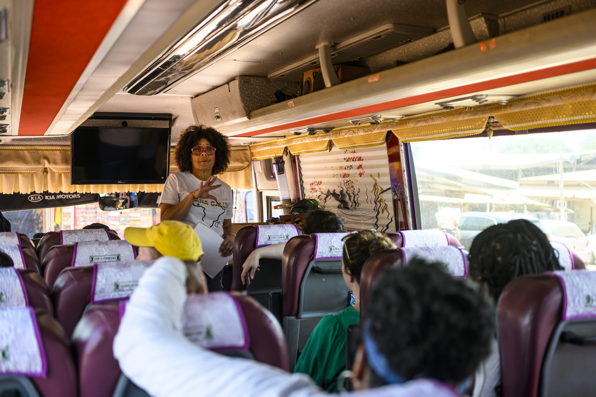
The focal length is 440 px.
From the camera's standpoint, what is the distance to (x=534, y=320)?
1.32 metres

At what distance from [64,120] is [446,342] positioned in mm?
4385

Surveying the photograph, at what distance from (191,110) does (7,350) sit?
5468 millimetres

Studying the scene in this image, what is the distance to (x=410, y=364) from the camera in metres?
0.75

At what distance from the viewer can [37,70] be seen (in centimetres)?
234

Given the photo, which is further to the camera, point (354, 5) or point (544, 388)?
point (354, 5)

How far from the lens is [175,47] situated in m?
3.09

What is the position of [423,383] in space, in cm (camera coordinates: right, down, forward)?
(20, 29, 70)

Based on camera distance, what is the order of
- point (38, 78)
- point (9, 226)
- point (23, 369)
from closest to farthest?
point (23, 369) < point (38, 78) < point (9, 226)

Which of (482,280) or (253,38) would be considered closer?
(482,280)

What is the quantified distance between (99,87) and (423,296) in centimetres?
268

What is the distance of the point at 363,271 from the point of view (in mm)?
1988

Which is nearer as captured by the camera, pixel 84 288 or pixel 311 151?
pixel 84 288

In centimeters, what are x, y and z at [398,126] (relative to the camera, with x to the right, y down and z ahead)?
(100, -71, 443)

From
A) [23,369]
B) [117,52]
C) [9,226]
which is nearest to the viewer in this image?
[23,369]

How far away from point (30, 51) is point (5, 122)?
2.38m

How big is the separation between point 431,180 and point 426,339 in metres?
4.16

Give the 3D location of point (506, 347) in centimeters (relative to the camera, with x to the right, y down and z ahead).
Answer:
(64, 46, 137)

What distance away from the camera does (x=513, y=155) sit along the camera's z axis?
3791mm

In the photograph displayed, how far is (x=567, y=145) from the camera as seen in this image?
338cm

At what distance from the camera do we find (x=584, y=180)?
3.30 meters

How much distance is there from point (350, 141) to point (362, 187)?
66 cm

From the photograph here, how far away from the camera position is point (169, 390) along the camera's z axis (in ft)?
2.75
